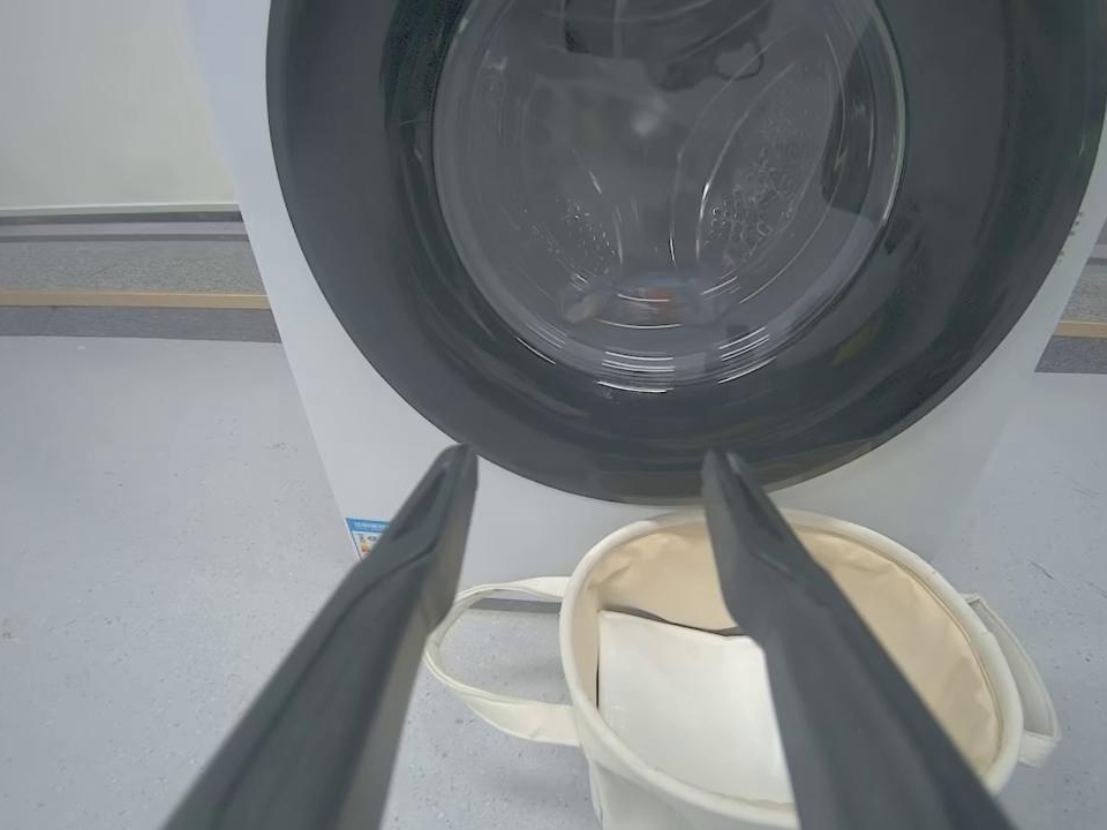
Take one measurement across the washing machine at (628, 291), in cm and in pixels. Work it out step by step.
Real span ≈ 57.7 cm
Endpoints: (266, 291), (1070, 291)
Apparent span = 1070 - 266 = 804 px
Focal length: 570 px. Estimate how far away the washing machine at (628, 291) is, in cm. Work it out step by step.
Depth = focal length × real span / apparent span = 570 × 57.7 / 804 = 40.9 cm
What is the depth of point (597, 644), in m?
0.482
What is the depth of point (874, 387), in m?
0.395
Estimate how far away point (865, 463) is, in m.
0.480
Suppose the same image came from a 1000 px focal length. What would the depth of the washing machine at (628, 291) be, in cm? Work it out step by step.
Depth = focal length × real span / apparent span = 1000 × 57.7 / 804 = 71.8 cm
